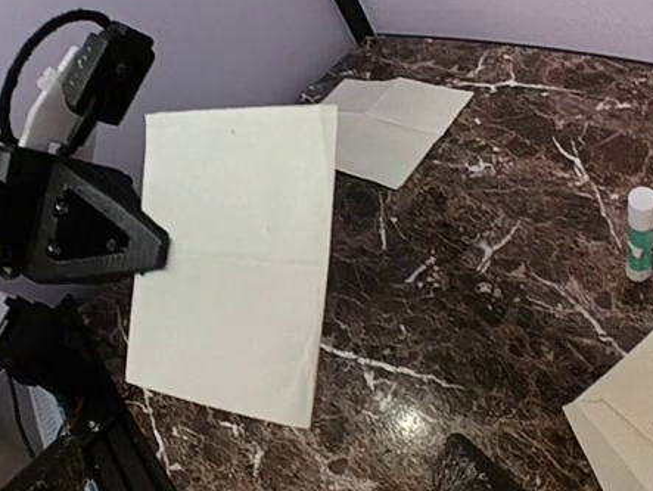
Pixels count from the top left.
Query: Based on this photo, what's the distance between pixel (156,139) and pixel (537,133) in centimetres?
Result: My estimate is 45.9 cm.
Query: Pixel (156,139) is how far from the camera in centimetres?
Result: Around 22.0 cm.
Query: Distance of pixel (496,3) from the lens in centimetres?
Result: 66.0 cm or so.
